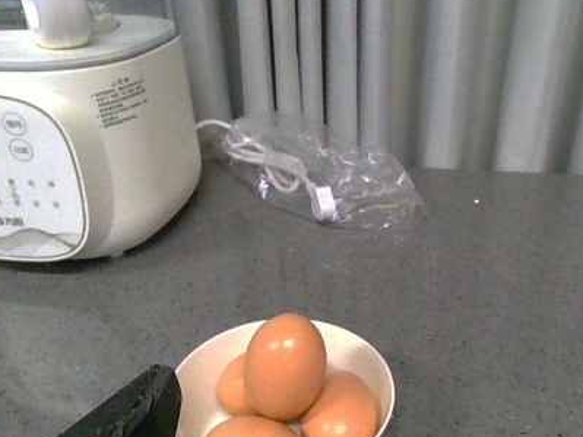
The z-distance from the camera to pixel (420, 152) is 27.9 inches.
Judging by eye, pixel (326, 157) is 23.3 inches from the camera.
Weighing pixel (443, 101) against pixel (56, 54) for camera distance, the nearer is pixel (56, 54).
From the lens, pixel (282, 319) is about 11.5 inches away.
Pixel (453, 357) and pixel (401, 152) differ in depth, and the closer of them is pixel (453, 357).
The distance from pixel (401, 152) to pixel (453, 357) is 14.9 inches.
